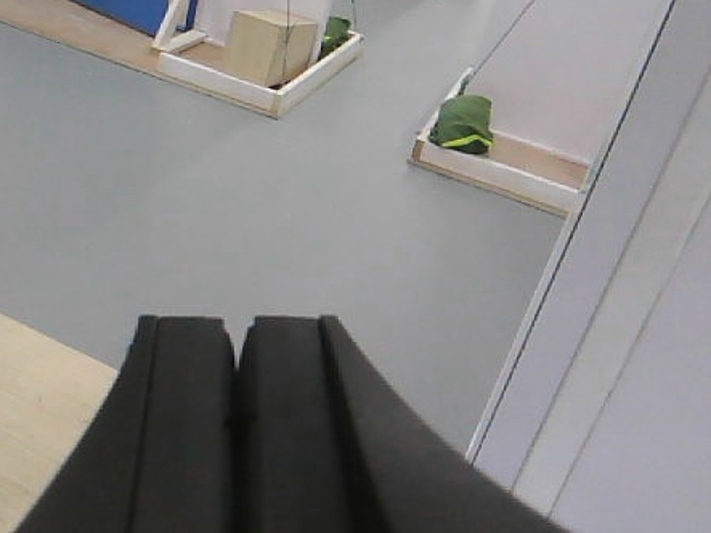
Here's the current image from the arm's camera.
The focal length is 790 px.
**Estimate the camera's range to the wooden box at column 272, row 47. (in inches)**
116.5 inches

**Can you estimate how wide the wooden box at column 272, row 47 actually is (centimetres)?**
28.8 centimetres

